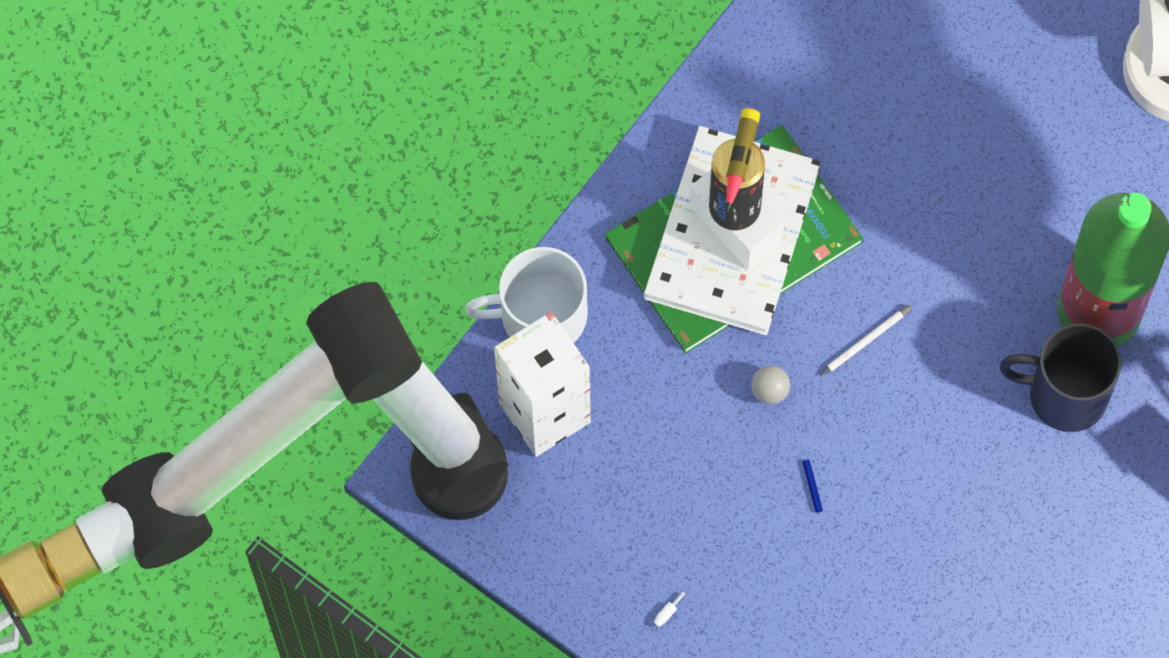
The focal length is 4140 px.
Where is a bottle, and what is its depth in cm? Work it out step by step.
Pixel: (1115, 265)
Edges: (1074, 250), (1156, 280)
Size in the image = √((1156 − 1074)² + (280 − 250)²) = 87 px
Actual size ≈ 8.6 cm
Distance from the camera = focal length × actual size ÷ size in the image = 4140 × 8.6 ÷ 87 = 409.2 cm
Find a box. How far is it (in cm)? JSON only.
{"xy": [543, 383], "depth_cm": 406.5}
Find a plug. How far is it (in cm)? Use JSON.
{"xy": [667, 611], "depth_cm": 418.0}
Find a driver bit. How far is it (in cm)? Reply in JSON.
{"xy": [812, 486], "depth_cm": 422.3}
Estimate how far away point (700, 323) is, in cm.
427.0
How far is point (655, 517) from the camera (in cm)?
422.2
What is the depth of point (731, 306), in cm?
425.5
